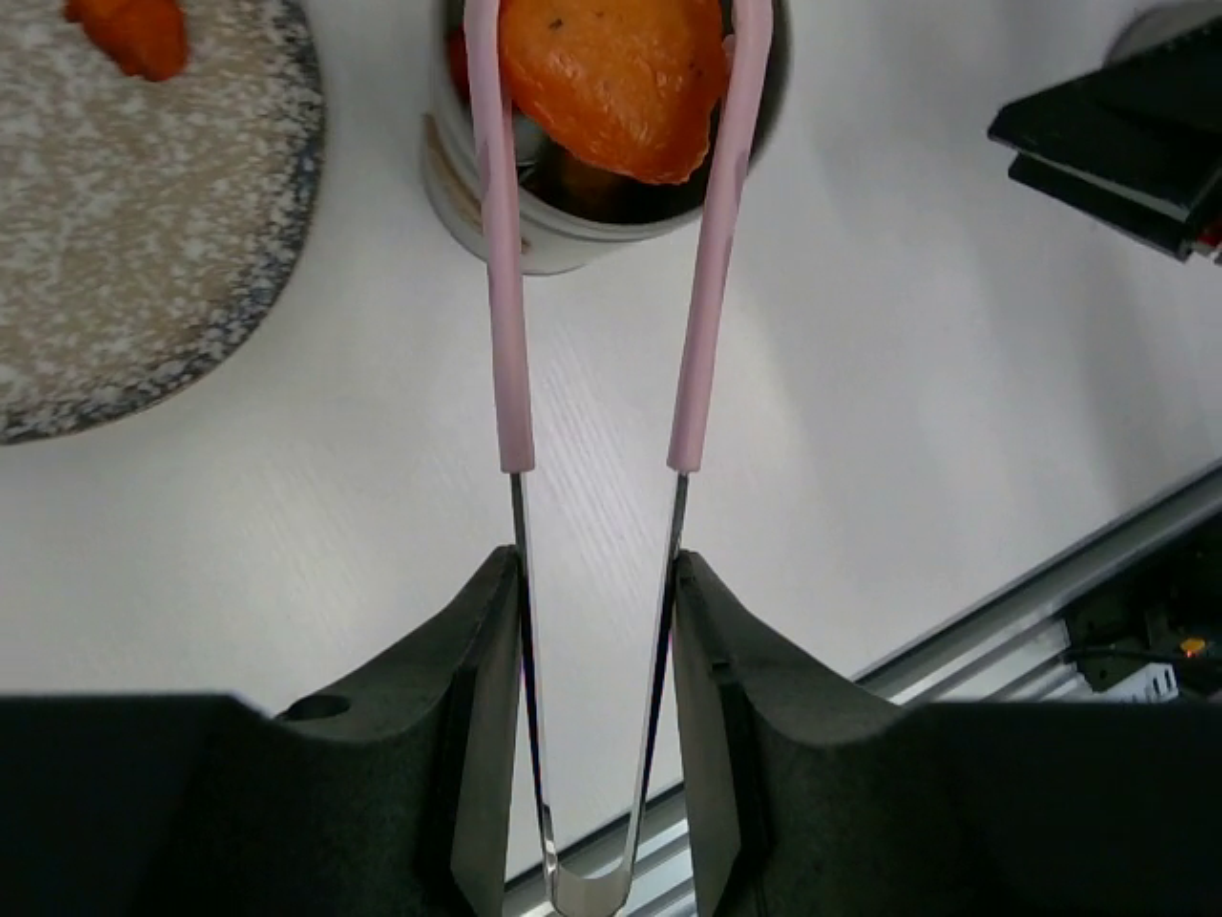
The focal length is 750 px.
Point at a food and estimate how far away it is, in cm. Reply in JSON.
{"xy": [621, 77], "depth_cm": 11.6}
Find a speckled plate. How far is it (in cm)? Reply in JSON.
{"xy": [159, 199], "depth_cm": 30.7}
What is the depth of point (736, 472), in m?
0.409
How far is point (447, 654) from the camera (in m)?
0.089
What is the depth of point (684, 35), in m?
0.115
